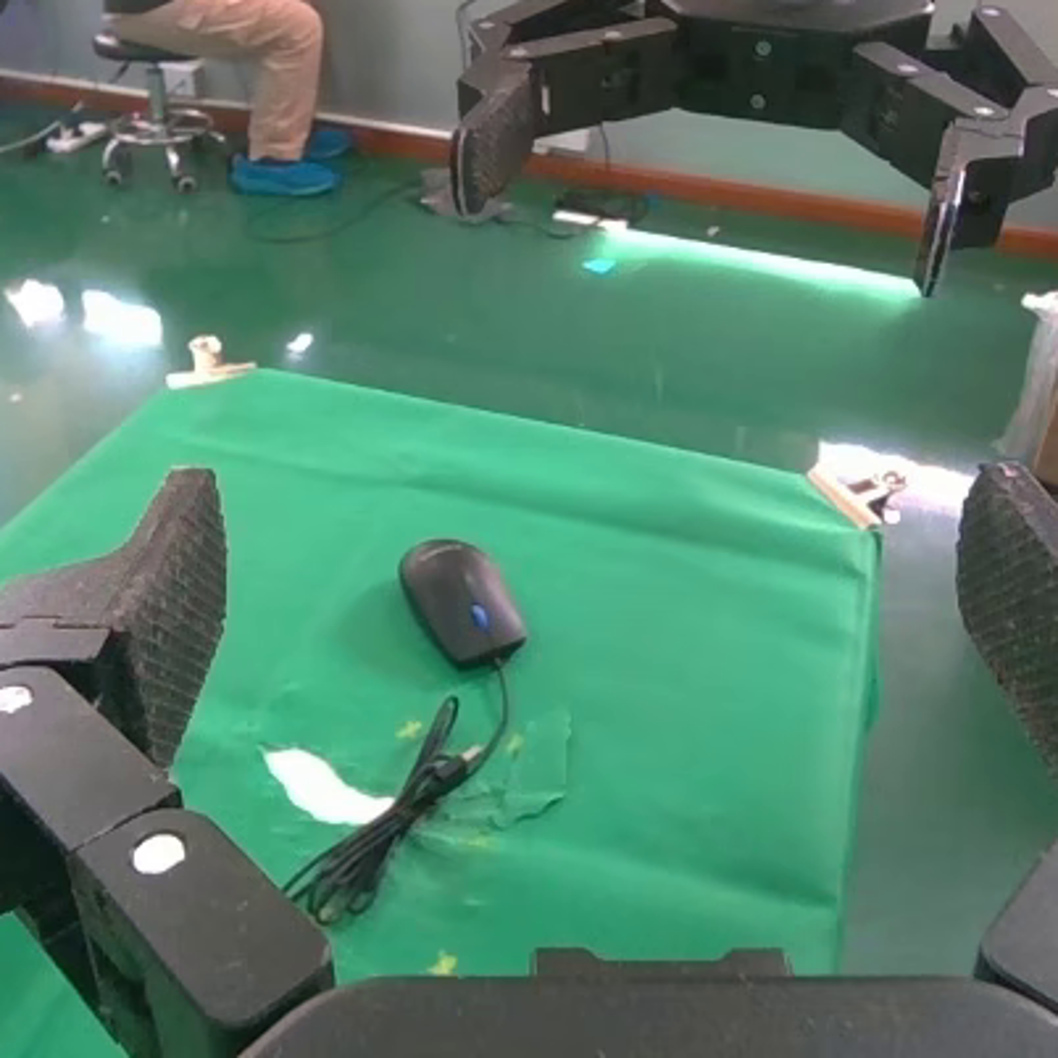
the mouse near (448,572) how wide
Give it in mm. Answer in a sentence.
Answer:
The mouse near (448,572) measures 59 millimetres across.
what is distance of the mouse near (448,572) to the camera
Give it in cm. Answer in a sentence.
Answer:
Looking through the camera, the mouse near (448,572) is about 74.8 centimetres away.
